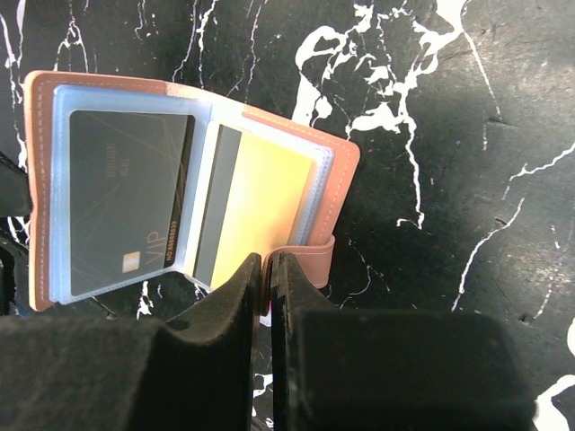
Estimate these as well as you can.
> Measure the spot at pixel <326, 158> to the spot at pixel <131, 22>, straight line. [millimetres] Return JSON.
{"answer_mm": 127}
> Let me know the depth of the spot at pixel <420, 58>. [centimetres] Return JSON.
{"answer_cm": 12.9}
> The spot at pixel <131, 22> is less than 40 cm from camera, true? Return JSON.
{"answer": true}
